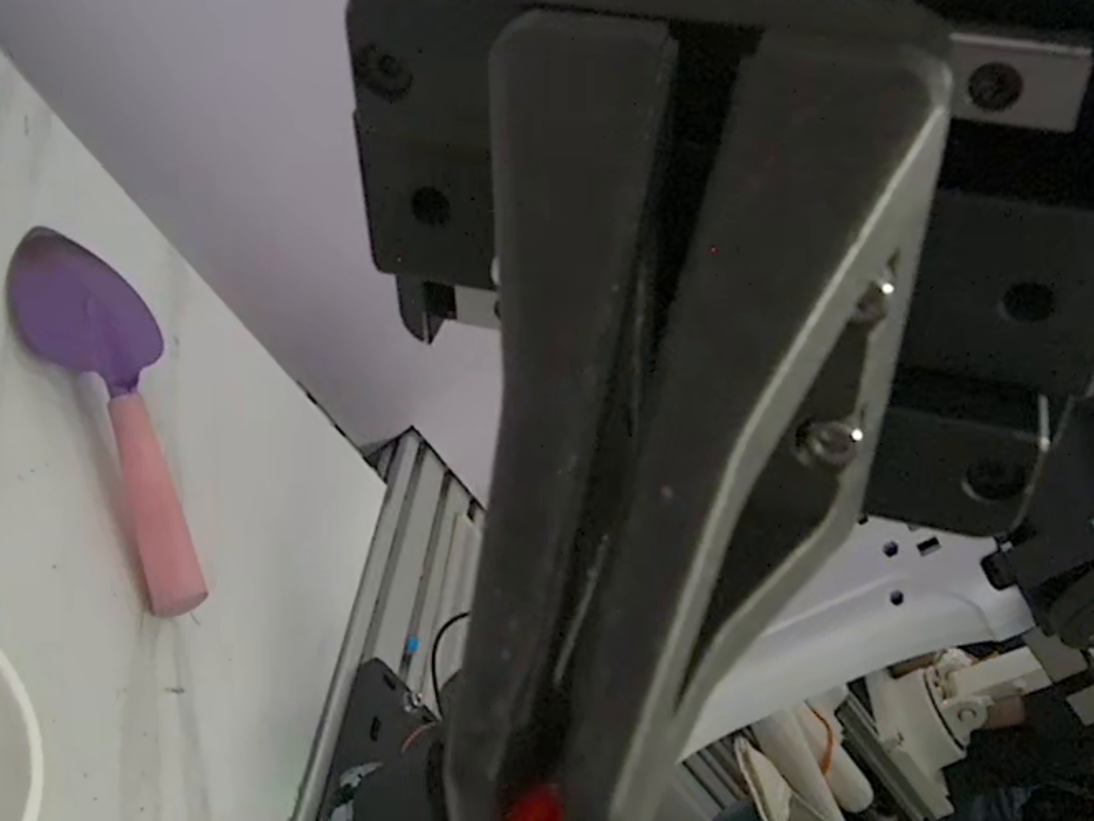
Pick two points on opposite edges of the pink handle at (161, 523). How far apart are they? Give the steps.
Real size ≈ 10.4 cm
Edges: (132, 393), (182, 613)
Size in pixels = √((182 − 132)² + (613 − 393)²) = 226 px
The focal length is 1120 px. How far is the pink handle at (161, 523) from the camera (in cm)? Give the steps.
Distance from the camera = focal length × real size / size in pixels = 1120 × 10.4 / 226 = 51.5 cm
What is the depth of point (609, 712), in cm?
9.5
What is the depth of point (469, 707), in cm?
9.9
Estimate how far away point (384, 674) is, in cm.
64.2
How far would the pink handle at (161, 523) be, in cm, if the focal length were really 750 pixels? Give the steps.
Distance from the camera = focal length × real size / size in pixels = 750 × 10.4 / 226 = 34.5 cm
